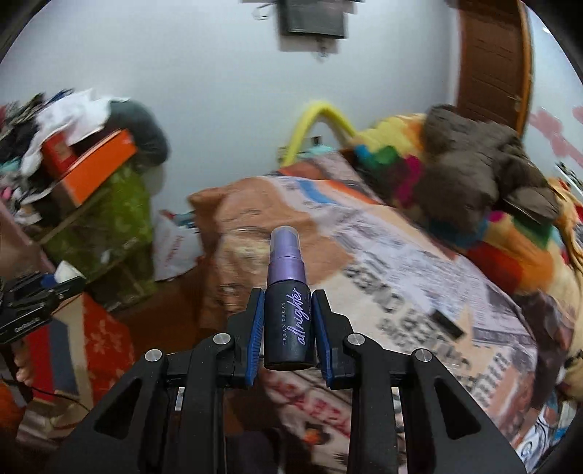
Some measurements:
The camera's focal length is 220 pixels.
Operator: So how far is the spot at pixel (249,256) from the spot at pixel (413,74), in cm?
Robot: Approximately 210.4 cm
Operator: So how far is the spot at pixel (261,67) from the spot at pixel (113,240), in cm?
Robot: Approximately 103.8 cm
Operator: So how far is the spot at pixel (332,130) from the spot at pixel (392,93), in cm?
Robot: Approximately 69.9 cm
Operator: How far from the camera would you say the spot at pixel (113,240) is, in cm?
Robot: Approximately 59.9 cm
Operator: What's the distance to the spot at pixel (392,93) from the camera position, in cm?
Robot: Approximately 136.0 cm
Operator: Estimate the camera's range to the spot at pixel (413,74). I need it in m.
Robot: Approximately 1.312 m
